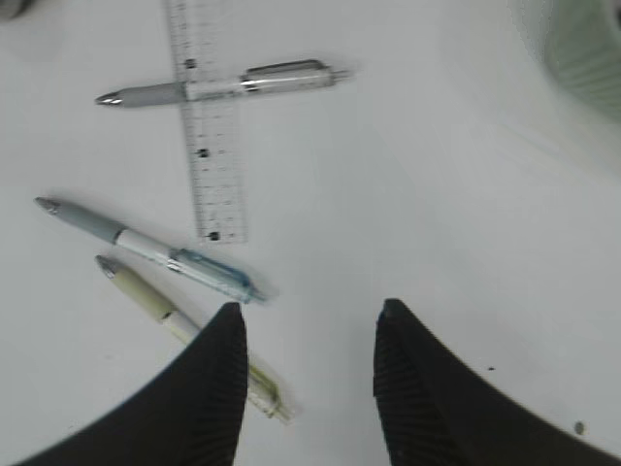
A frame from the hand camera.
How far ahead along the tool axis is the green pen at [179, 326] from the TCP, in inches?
The axial distance from the jaws to the green pen at [179, 326] is 5.2 inches.

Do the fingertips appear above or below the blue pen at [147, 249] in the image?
The fingertips appear below the blue pen at [147, 249] in the image.

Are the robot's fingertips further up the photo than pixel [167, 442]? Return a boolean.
True.

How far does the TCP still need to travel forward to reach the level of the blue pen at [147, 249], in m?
Only counting the approach direction, the blue pen at [147, 249] is forward of the fingertip plane by 0.150 metres.

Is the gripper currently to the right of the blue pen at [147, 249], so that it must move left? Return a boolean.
True

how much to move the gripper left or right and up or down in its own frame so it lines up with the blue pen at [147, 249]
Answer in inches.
To center the blue pen at [147, 249] on the tool axis, the gripper moves 3.6 inches to the left and 2.4 inches down.

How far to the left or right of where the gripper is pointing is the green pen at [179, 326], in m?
The horizontal offset in the image from the tool tip to the green pen at [179, 326] is 0.073 metres to the left.

